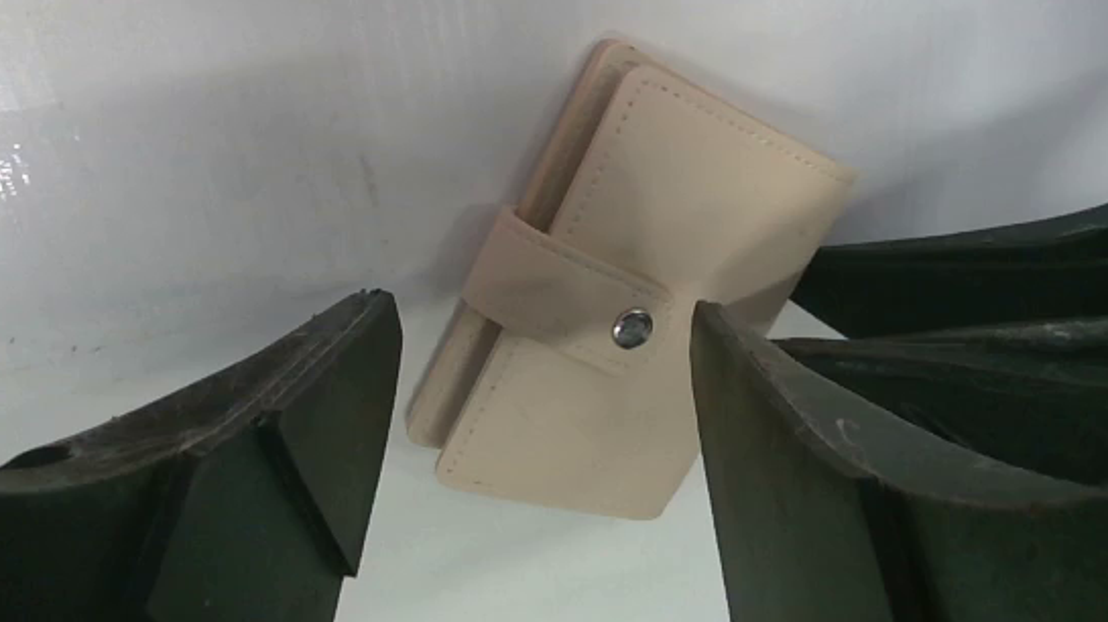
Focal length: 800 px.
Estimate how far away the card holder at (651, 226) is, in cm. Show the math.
Physical span ≈ 10.6 cm
Edge pixels: (504, 499), (731, 106)
Span in pixels = √((731 - 504)² + (499 - 106)²) = 454 px
Depth = focal length × physical span / span in pixels = 800 × 10.6 / 454 = 18.7 cm
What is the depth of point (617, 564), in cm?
23.8
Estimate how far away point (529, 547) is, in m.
0.222
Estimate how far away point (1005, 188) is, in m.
0.237
